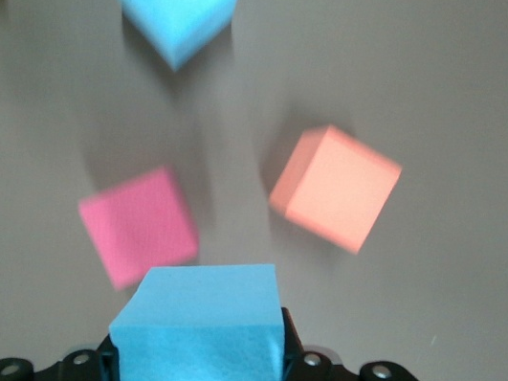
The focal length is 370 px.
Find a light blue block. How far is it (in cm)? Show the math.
Location: (199, 333)
Endpoints: (118, 348), (284, 343)
Span in pixels = sqrt((284 - 118)^2 + (348 - 343)^2) = 166 px
Actual span ≈ 5.3 cm
Depth = focal length * actual span / span in pixels = 370 * 5.3 / 166 = 11.8 cm
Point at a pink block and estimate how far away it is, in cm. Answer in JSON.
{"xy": [335, 185], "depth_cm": 24.7}
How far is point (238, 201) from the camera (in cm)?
30.3
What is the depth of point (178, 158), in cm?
29.5
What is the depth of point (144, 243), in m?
0.240
